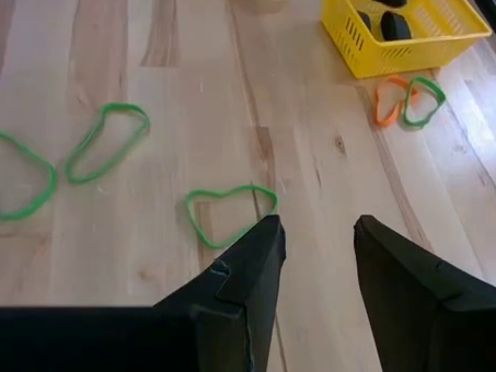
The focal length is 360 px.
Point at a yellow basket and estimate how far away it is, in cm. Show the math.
Location: (447, 25)
Edges: (325, 27), (488, 27)
Size in pixels = 488 - 325 = 163 px
Physical size ≈ 16.7 cm
Depth = focal length × physical size / size in pixels = 360 × 16.7 / 163 = 36.9 cm
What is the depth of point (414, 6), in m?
0.42
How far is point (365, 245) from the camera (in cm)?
9.3
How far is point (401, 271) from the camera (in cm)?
7.3
